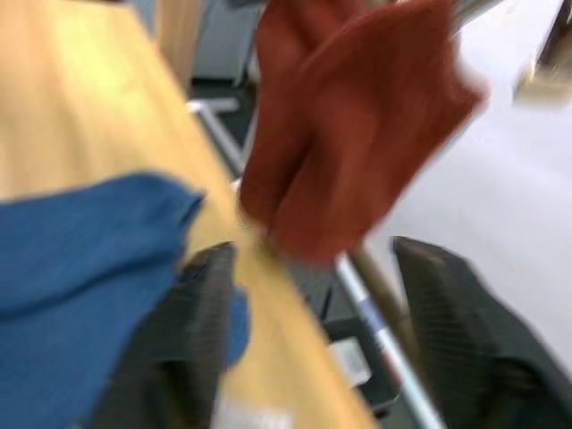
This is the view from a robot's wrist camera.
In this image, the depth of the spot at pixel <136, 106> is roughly 37.6 cm.
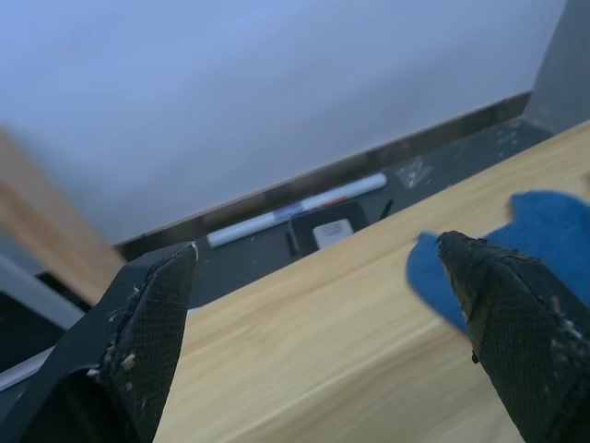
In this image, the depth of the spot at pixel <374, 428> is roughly 24.1 cm.
